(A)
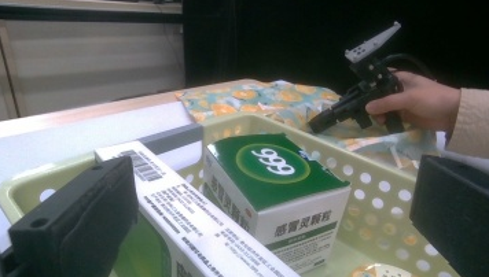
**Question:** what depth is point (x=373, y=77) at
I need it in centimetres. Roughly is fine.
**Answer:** Estimated at 42 cm.

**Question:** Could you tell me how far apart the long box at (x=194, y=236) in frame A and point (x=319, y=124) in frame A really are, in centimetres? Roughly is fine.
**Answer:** It comes to 38 cm.

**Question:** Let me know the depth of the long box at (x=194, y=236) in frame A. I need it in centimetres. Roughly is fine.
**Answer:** Looks like 12 cm.

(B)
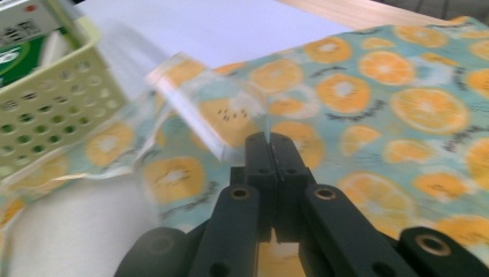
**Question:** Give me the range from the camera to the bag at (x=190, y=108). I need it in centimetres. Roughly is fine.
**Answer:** Approximately 16 cm.

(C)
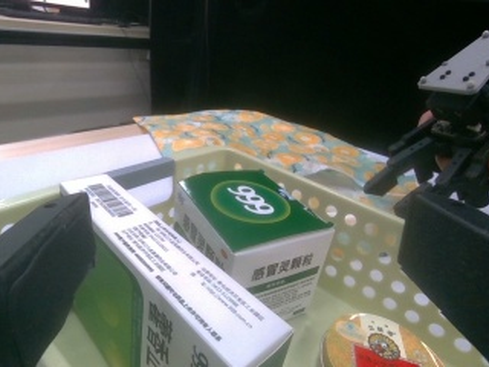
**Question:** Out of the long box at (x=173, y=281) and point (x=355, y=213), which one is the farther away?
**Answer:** Farther: point (x=355, y=213)

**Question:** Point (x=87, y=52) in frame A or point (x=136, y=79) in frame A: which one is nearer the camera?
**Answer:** Point (x=87, y=52) in frame A is closer.

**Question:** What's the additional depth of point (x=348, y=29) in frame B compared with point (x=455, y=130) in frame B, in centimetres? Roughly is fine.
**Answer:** Looks like 11 cm.

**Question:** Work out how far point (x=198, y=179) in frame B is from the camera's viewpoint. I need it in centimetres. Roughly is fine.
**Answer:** Point (x=198, y=179) in frame B sits about 19 cm away.

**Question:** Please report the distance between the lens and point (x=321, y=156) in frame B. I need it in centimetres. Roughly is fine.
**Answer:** That's 19 cm.

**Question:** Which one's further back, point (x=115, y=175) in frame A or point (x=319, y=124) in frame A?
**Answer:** Farther: point (x=319, y=124) in frame A

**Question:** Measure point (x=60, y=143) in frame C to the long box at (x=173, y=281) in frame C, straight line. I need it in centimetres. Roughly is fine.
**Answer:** The distance is about 45 cm.

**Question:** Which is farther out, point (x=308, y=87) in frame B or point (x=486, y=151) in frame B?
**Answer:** That's point (x=308, y=87) in frame B.

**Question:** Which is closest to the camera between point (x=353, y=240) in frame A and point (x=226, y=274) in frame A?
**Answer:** Point (x=226, y=274) in frame A, by the look of it.

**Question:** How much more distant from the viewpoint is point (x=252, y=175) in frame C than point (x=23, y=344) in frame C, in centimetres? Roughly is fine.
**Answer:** By about 20 cm.

